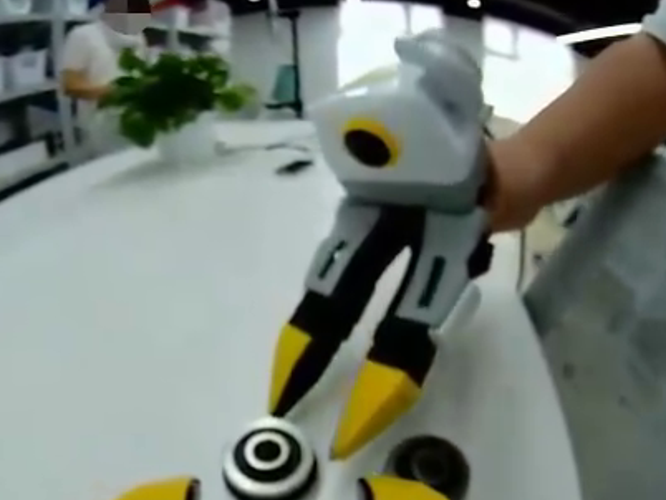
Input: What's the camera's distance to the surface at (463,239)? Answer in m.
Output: 0.155m.
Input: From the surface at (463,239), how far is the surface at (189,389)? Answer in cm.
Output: 17.0cm.
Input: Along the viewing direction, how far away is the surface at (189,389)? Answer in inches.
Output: 7.1in.
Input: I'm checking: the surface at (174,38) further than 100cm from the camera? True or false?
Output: True.
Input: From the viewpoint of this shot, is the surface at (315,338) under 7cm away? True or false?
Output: False.
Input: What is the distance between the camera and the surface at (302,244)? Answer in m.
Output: 0.370m.
